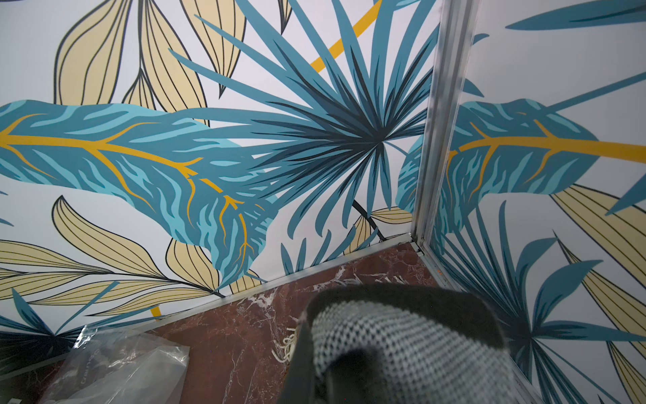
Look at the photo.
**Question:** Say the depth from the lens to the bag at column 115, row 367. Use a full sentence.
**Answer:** Looking through the camera, the bag at column 115, row 367 is about 48.8 centimetres away.

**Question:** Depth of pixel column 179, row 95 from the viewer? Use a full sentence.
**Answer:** The distance between the lens and pixel column 179, row 95 is 31.0 centimetres.

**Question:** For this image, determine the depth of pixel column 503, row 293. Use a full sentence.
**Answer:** In camera coordinates, pixel column 503, row 293 has a depth of 39.6 centimetres.

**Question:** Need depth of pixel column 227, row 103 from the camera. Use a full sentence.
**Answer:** Looking through the camera, pixel column 227, row 103 is about 33.0 centimetres away.

